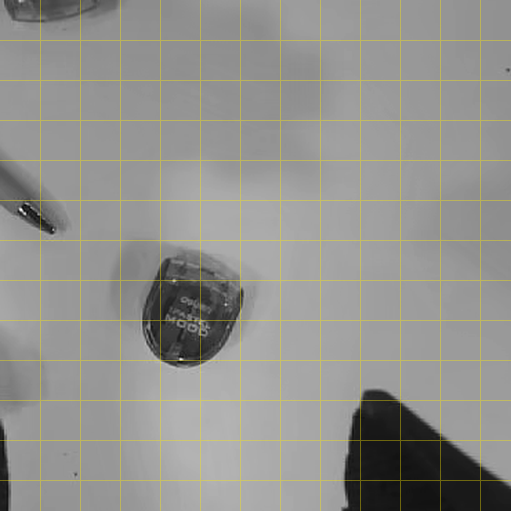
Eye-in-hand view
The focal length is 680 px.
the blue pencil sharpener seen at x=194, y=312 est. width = 3.6 cm
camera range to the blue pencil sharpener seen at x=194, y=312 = 26.7 cm
